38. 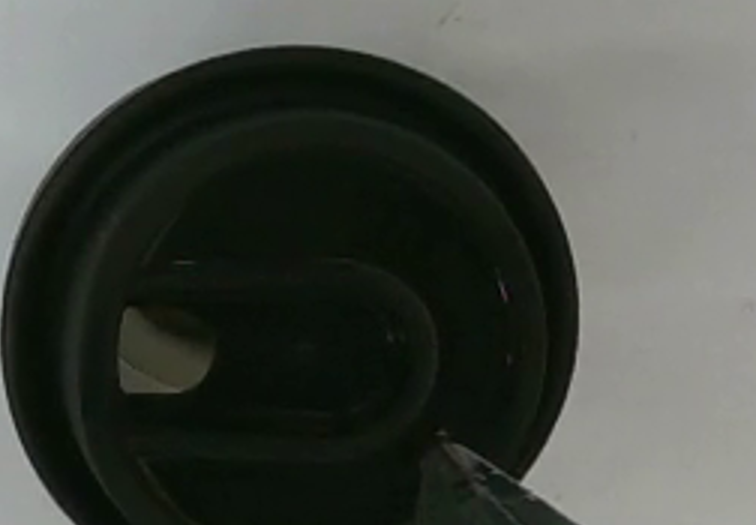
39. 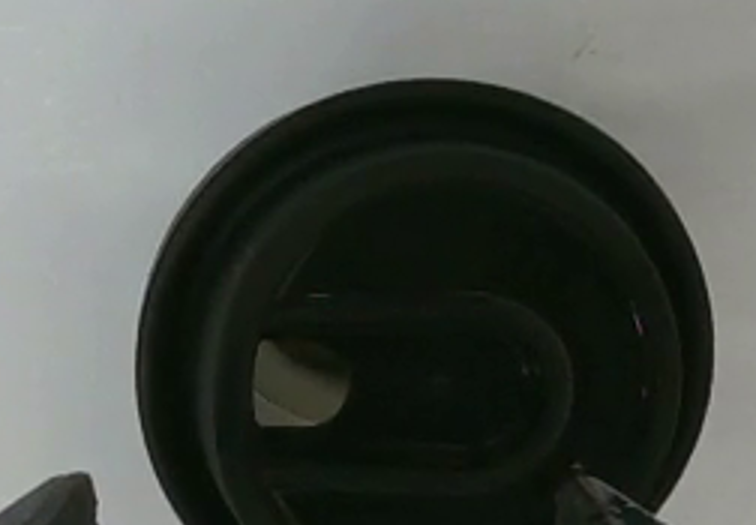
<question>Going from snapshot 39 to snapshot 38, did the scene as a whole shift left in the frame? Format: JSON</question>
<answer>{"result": "yes"}</answer>
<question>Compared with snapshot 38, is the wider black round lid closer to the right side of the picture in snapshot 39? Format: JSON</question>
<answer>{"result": "yes"}</answer>
